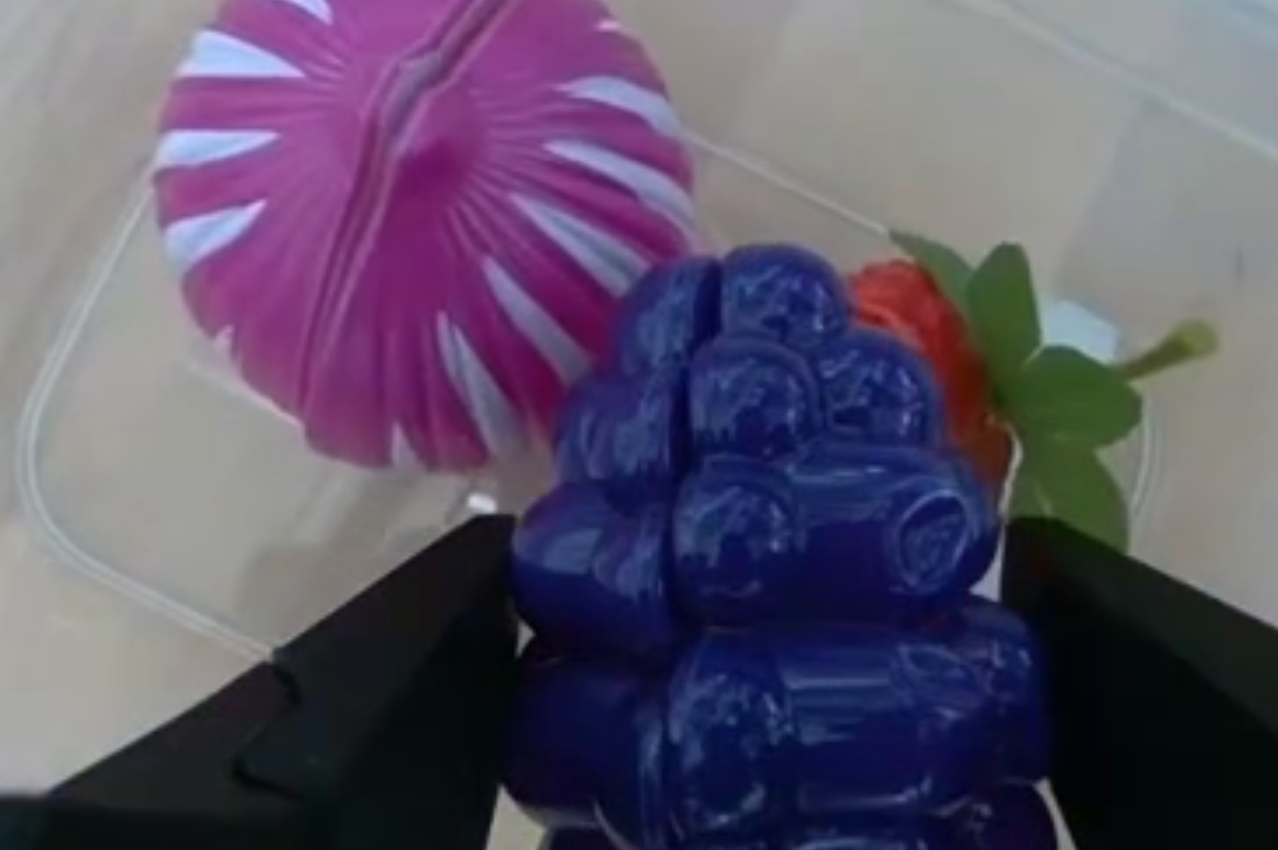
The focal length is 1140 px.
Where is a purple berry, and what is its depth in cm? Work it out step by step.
Position in the image: (772, 613)
Endpoints: (523, 622), (1024, 622)
Span in the image = 1024 - 523 = 501 px
True span ≈ 3.9 cm
Distance = focal length × true span / span in the image = 1140 × 3.9 / 501 = 8.9 cm
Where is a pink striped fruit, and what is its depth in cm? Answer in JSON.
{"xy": [421, 183], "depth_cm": 10.2}
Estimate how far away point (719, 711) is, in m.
0.080
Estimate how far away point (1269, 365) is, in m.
0.150
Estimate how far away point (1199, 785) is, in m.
0.075
